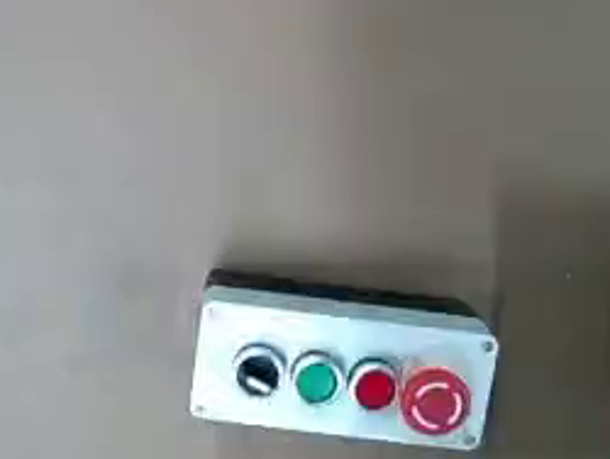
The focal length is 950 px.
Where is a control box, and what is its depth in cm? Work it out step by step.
Location: (359, 365)
Edge pixels: (199, 343), (492, 379)
Size in the image = √((492 - 199)² + (379 - 343)²) = 295 px
Real size ≈ 16.9 cm
Distance from the camera = focal length × real size / size in the image = 950 × 16.9 / 295 = 54.4 cm
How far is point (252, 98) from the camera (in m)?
0.58
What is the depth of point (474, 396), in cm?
54.1
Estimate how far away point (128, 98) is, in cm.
57.8
